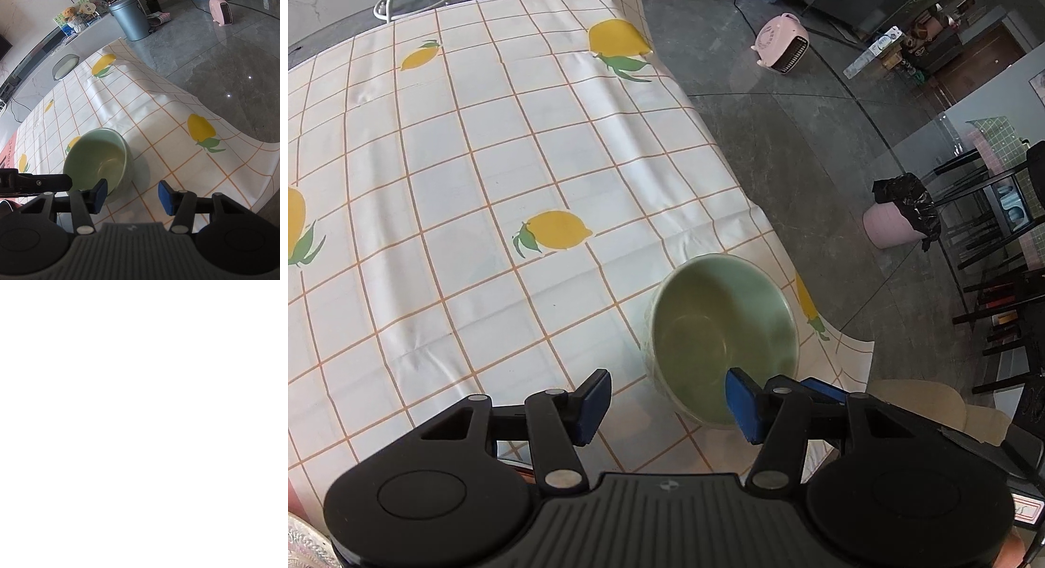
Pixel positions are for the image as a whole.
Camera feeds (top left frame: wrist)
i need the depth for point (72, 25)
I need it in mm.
1101mm.

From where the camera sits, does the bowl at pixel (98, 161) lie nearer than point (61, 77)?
Yep.

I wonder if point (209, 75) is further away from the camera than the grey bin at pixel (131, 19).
Nope.

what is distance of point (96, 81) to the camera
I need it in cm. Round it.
36cm.

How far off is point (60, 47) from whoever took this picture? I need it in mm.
1215mm.

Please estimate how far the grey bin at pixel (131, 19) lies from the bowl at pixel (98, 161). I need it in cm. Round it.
130cm.

